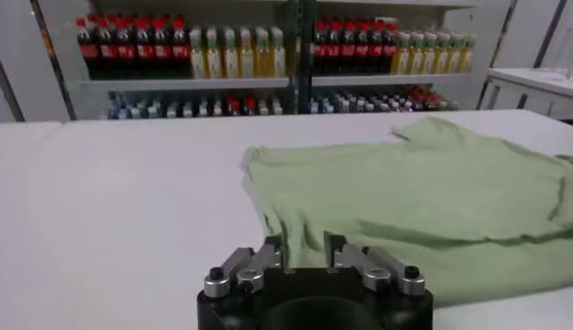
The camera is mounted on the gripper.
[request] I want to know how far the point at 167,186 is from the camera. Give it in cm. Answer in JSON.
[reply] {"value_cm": 44.4}
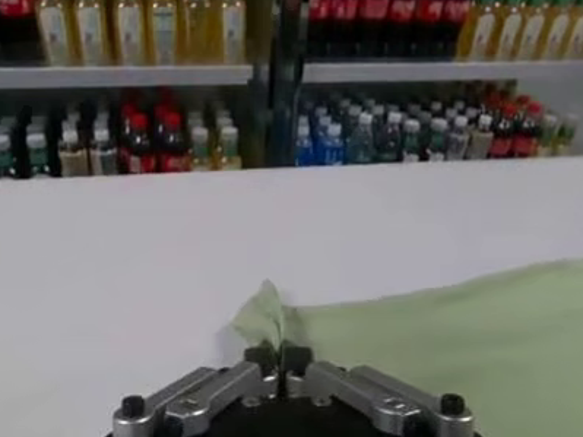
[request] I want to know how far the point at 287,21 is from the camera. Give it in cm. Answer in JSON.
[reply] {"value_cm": 96.2}
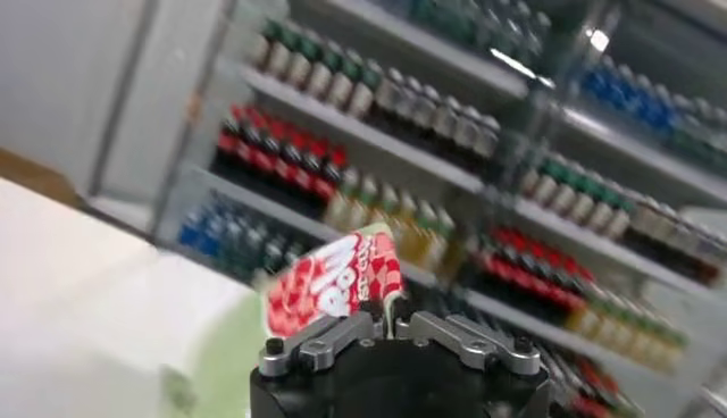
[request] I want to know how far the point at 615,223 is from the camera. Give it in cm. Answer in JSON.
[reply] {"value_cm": 129.6}
